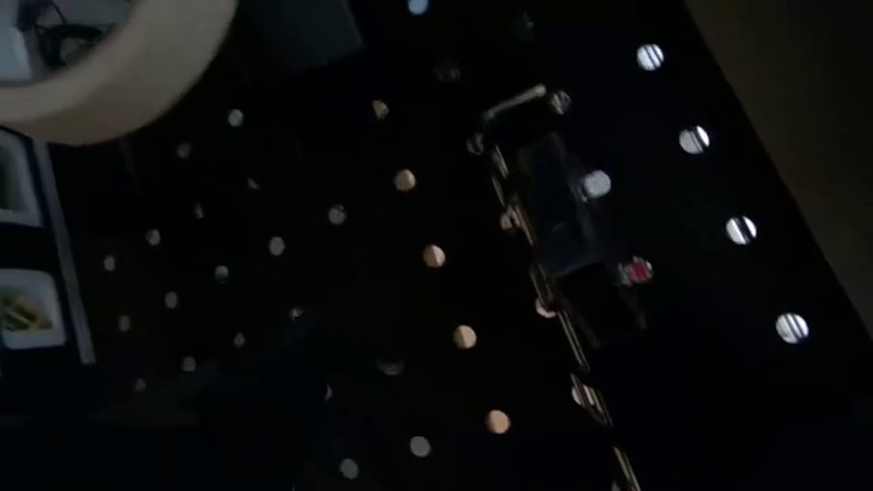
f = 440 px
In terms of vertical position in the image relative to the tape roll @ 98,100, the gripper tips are further down.
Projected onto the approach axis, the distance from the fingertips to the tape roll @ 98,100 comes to 2.9 centimetres.
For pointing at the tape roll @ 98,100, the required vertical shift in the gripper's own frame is up.
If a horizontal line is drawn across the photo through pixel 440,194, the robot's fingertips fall below it.
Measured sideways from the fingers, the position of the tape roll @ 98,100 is 10.3 centimetres to the left.
